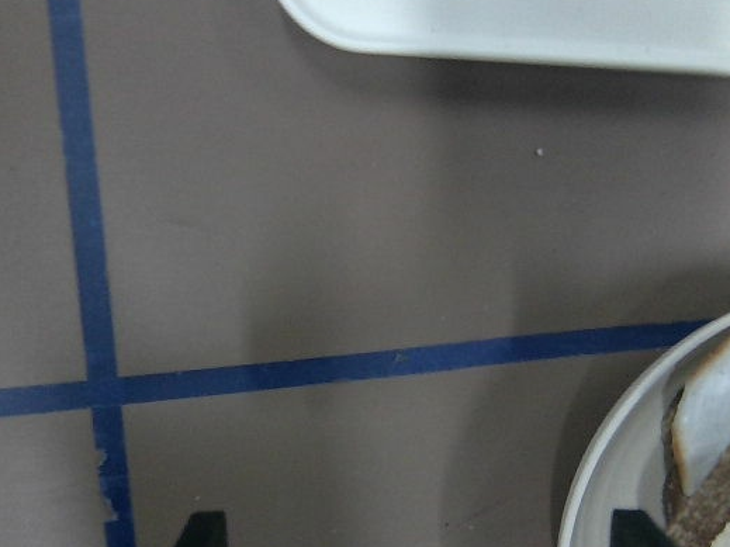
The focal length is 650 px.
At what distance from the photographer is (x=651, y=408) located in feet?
0.724

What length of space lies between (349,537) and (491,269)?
0.101m

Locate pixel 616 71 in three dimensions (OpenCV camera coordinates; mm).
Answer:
(81, -65, 212)

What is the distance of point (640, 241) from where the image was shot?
0.735 ft

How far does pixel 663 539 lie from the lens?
12.8 cm

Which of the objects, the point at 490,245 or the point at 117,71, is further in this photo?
the point at 490,245

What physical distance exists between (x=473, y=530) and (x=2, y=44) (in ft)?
0.688

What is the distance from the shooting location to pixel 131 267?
197mm

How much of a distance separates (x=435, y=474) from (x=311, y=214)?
0.315ft

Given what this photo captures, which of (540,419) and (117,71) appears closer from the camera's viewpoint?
(117,71)

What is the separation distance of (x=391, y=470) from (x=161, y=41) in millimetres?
151

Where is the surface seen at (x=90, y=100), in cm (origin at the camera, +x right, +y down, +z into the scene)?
(-8.0, -5.0, 19.1)

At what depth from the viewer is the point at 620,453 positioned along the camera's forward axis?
221 millimetres

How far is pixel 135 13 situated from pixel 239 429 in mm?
129

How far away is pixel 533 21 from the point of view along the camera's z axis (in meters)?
0.207

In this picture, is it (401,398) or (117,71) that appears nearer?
(117,71)

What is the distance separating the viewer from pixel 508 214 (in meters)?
0.213

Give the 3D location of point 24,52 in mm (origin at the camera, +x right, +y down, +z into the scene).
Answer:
(-96, -62, 185)

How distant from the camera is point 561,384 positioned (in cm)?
22.3

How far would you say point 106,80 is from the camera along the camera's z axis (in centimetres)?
19.0

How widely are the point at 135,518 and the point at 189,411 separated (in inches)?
1.56
